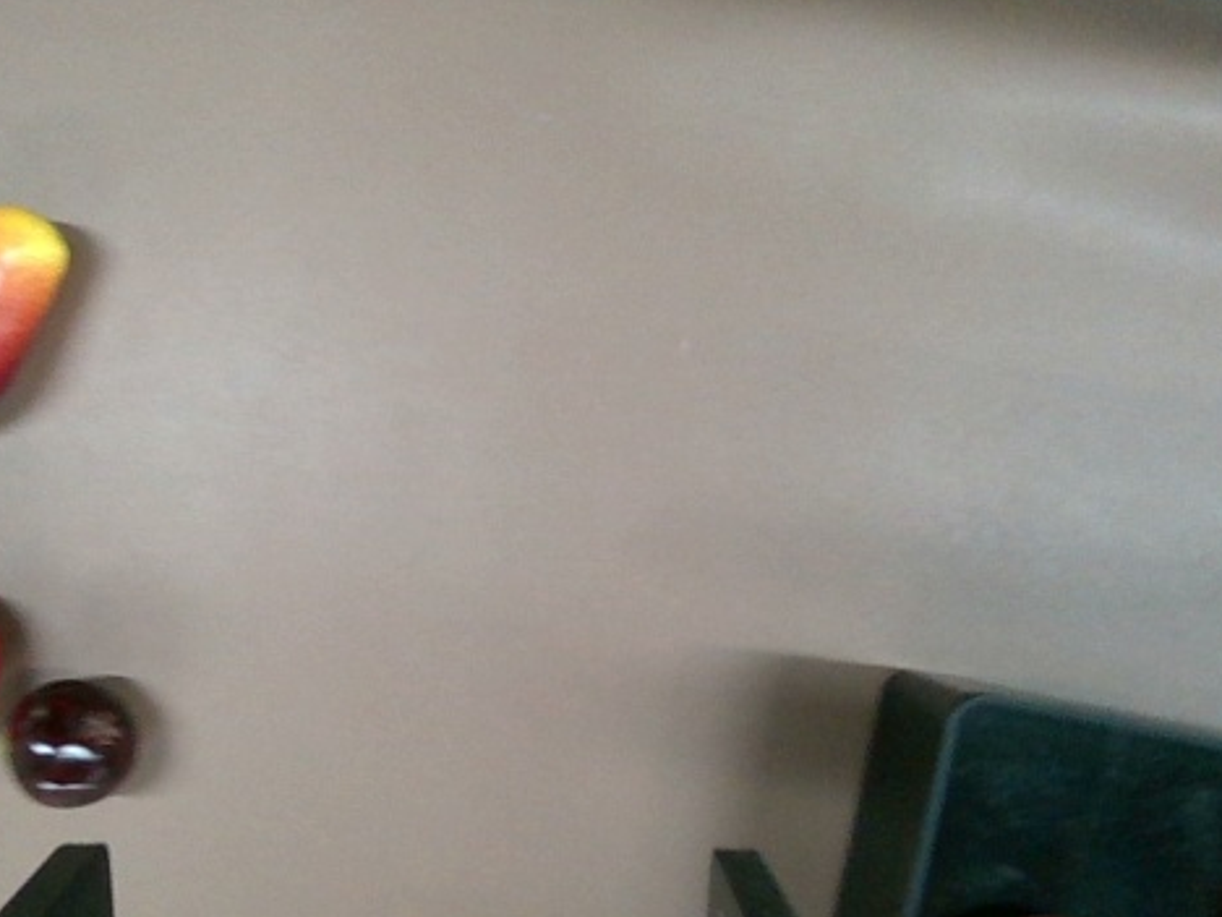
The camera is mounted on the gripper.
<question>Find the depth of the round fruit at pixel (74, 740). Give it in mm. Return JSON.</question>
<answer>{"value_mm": 467}</answer>
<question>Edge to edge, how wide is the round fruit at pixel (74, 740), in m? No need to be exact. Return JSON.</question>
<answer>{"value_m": 0.06}</answer>
